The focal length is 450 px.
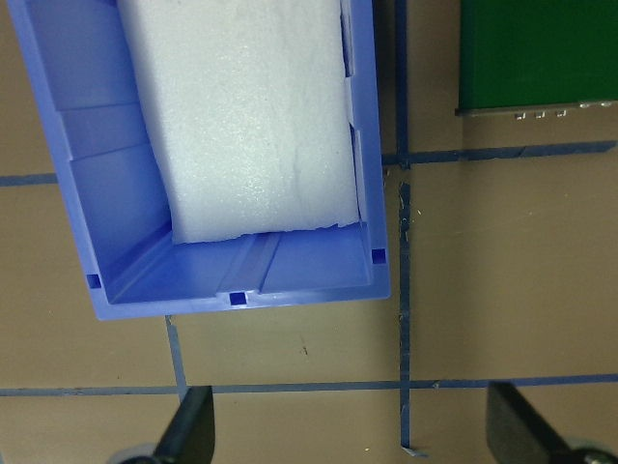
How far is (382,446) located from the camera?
1.623ft

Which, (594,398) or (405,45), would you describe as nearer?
(405,45)

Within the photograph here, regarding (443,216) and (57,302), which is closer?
(443,216)

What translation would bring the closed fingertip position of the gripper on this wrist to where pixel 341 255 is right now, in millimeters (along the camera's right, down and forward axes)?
(9, -40, 178)

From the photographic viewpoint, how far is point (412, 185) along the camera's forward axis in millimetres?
404

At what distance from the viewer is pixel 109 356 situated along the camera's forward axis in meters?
0.475

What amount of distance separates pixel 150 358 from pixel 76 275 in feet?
0.375

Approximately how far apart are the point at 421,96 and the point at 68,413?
50.3 cm

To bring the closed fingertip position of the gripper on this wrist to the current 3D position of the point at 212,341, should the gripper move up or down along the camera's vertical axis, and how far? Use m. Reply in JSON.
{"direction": "down", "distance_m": 0.056}

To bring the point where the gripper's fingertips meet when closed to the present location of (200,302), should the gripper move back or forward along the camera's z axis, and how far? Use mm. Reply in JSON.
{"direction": "forward", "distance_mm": 138}

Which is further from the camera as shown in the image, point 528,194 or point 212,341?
point 212,341

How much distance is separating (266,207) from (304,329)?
0.469ft

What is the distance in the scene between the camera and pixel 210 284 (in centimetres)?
31.4

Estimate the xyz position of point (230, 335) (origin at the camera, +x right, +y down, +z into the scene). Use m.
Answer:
(-0.086, 0.108, 0.462)

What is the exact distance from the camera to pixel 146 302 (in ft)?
0.990

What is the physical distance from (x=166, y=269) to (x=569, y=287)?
0.370m

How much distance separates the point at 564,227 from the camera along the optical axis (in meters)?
0.409

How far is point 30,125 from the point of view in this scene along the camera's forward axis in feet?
1.329

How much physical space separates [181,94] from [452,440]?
445mm

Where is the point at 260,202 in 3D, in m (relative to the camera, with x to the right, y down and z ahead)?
(-0.046, -0.025, 0.383)

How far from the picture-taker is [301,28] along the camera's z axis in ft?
1.118

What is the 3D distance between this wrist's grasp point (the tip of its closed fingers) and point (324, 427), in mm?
366

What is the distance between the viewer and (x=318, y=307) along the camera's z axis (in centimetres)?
44.7

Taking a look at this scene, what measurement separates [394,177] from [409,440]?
29.4cm

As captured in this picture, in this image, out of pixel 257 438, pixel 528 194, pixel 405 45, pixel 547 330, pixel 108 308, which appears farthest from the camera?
pixel 257 438

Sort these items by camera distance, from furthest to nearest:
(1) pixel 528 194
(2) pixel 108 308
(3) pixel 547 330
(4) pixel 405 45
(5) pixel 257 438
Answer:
(5) pixel 257 438, (3) pixel 547 330, (1) pixel 528 194, (4) pixel 405 45, (2) pixel 108 308

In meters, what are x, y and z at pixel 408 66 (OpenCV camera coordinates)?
(0.080, -0.138, 0.373)
